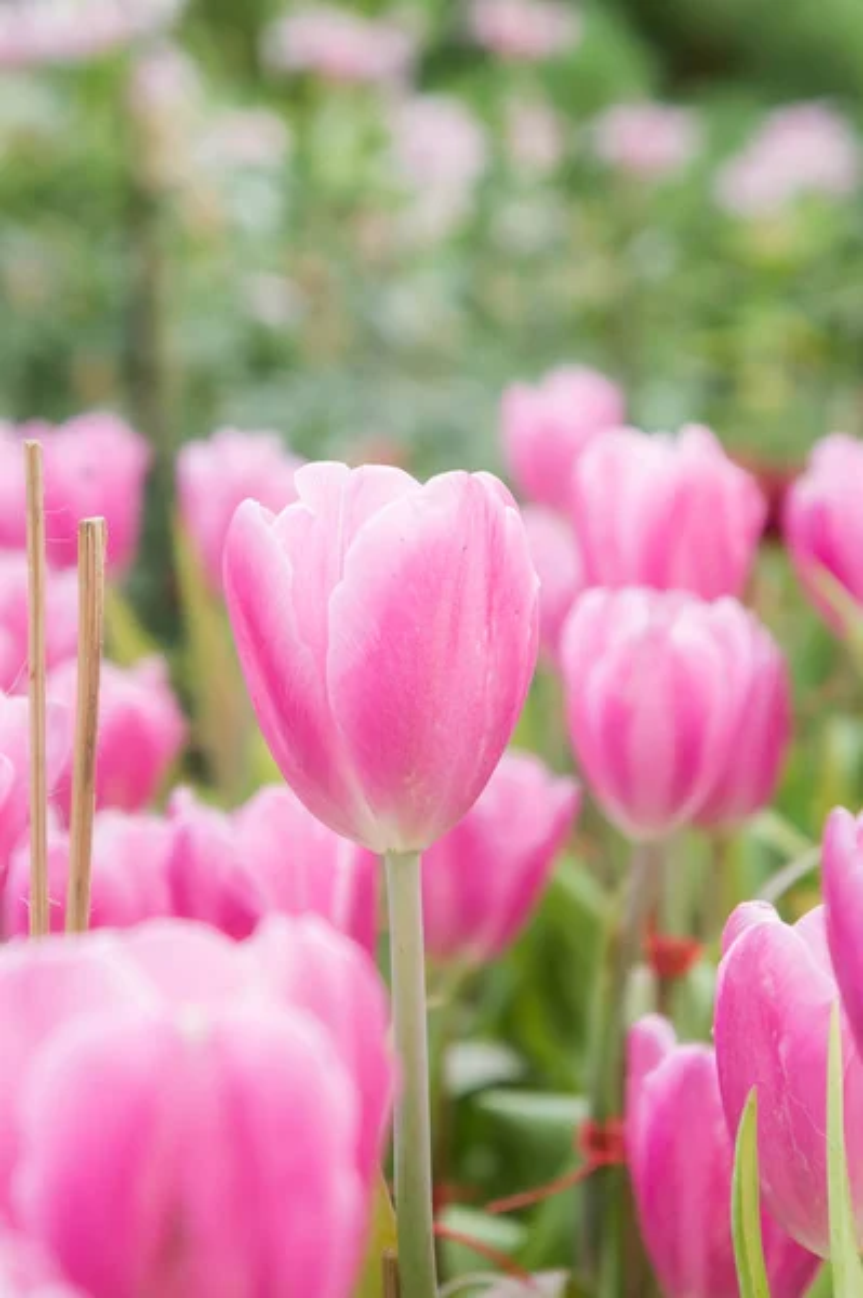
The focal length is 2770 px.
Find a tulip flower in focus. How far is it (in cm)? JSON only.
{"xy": [386, 641], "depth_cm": 47.8}
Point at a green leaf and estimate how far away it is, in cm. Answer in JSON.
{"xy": [749, 1208], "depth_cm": 47.2}
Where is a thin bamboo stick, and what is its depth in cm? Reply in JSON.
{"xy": [37, 684], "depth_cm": 44.8}
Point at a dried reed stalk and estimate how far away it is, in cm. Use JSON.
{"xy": [87, 714], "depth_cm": 45.1}
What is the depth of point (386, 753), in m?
0.483
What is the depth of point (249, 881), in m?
0.534
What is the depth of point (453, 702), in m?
0.483
